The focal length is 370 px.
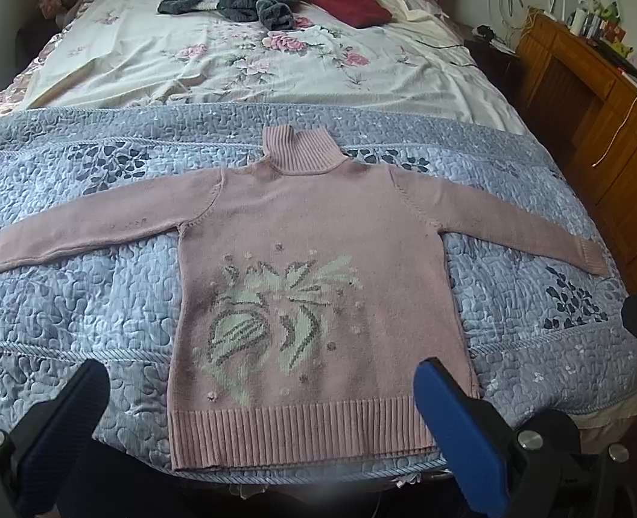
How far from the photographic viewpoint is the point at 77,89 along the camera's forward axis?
79.3 centimetres

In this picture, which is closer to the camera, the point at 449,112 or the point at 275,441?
the point at 275,441

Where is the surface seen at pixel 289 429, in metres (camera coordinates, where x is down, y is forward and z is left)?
(0.214, 0.432, 0.031)

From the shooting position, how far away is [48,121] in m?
0.688

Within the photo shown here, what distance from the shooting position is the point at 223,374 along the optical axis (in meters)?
0.457

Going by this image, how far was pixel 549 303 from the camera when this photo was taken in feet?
1.952

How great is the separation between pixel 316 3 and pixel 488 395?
61.36 inches

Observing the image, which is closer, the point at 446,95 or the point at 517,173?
the point at 517,173

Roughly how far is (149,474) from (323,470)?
21.5 cm

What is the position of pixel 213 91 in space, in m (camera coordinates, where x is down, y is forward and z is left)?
(-0.431, 0.854, 0.255)

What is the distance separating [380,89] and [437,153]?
31.0 cm

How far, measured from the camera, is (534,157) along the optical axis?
0.908m

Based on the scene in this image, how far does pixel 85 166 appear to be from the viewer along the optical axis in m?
0.626

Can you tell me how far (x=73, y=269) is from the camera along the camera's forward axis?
0.489 m

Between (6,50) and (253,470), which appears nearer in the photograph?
(253,470)

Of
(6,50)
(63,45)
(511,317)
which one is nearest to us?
(511,317)

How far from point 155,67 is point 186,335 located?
83.3cm

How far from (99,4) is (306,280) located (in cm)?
160.1

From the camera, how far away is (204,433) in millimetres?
405

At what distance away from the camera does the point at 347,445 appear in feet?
1.413

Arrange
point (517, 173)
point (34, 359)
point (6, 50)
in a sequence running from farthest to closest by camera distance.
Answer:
1. point (6, 50)
2. point (517, 173)
3. point (34, 359)

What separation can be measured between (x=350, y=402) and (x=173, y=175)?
20.42 inches

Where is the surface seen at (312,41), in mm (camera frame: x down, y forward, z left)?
(-742, 1117, -4)
